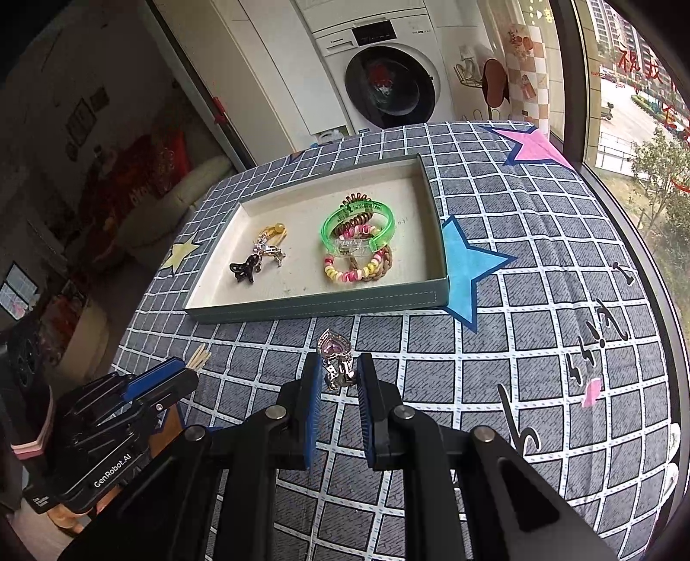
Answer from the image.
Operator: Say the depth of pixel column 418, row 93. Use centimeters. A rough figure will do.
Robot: Its depth is about 97 centimeters.
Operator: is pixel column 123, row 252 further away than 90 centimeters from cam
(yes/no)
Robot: Yes
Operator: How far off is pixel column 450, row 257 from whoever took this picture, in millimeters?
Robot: It's roughly 237 millimeters from the lens.
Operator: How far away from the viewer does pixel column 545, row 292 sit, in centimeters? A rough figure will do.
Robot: Approximately 18 centimeters.
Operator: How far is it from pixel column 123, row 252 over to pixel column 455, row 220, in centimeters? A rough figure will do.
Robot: My estimate is 201 centimeters.
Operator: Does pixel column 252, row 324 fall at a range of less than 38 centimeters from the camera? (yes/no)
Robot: Yes
